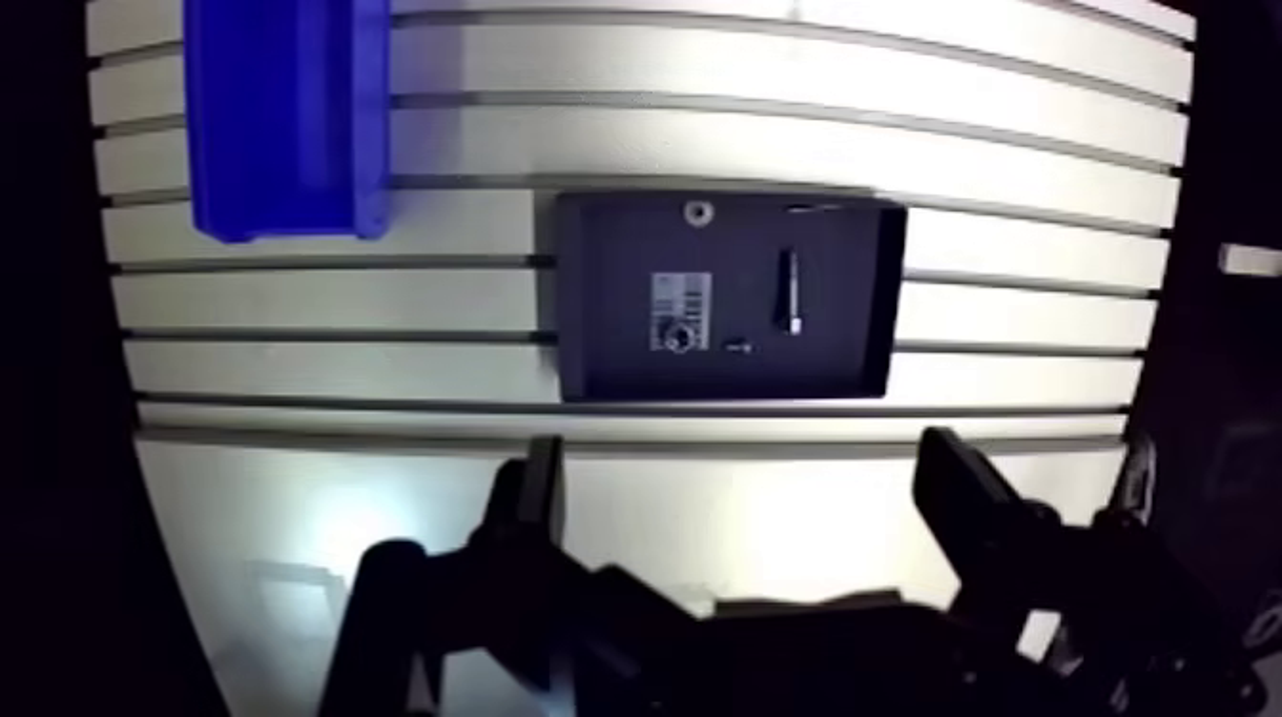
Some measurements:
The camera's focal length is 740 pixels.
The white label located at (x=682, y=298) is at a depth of four hundred forty-nine millimetres.
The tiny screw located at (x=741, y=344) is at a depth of four hundred fifty-eight millimetres.
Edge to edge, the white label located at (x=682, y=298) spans thirty-seven millimetres.
